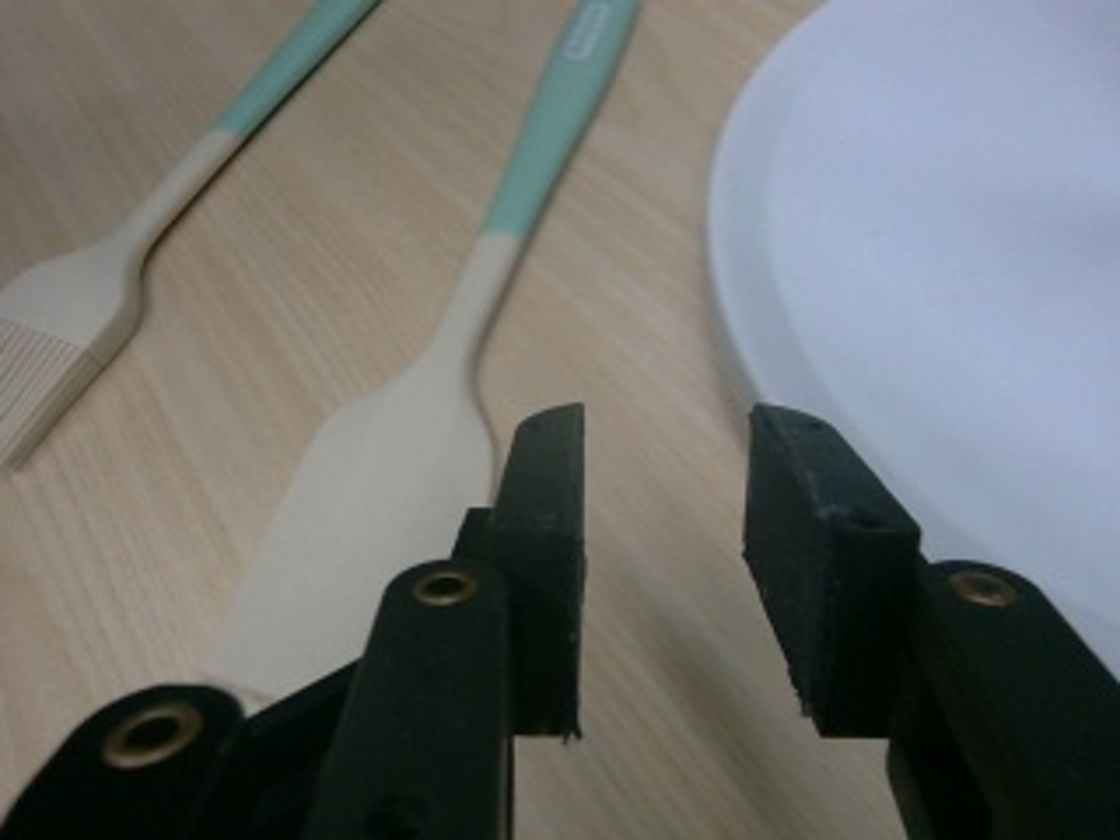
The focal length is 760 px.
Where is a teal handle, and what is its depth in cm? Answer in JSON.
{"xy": [589, 47], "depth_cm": 19.8}
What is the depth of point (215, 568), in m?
0.14
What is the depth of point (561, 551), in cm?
7.3
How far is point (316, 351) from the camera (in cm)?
16.8
